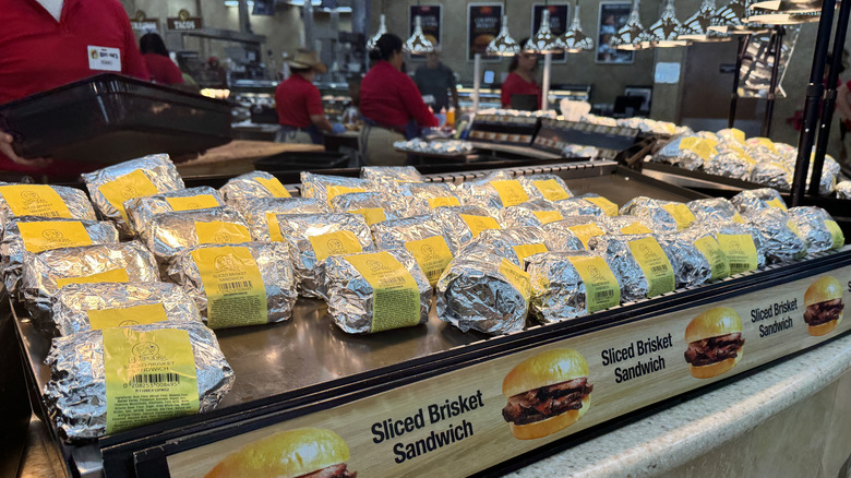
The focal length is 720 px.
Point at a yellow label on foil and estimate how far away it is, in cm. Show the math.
Location: (147, 377)
Edge pixels: (128, 429), (165, 329)
Span in pixels = √((165 - 128)² + (429 - 329)²) = 107 px
Physical span ≈ 7.9 cm
Depth = focal length × physical span / span in pixels = 720 × 7.9 / 107 = 53.2 cm
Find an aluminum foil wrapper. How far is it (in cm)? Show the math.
Location: (90, 379)
Edge pixels: (46, 392), (223, 359)
Span in pixels = √((223 - 46)² + (392 - 359)²) = 180 px
Physical span ≈ 13.0 cm
Depth = focal length × physical span / span in pixels = 720 × 13.0 / 180 = 52.0 cm
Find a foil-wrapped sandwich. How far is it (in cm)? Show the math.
Location: (133, 377)
Edge pixels: (44, 394), (225, 361)
Span in pixels = √((225 - 44)² + (394 - 361)²) = 184 px
Physical span ≈ 13.6 cm
Depth = focal length × physical span / span in pixels = 720 × 13.6 / 184 = 53.2 cm
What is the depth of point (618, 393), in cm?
73.6
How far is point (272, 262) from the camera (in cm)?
71.5
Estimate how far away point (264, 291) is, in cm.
69.5
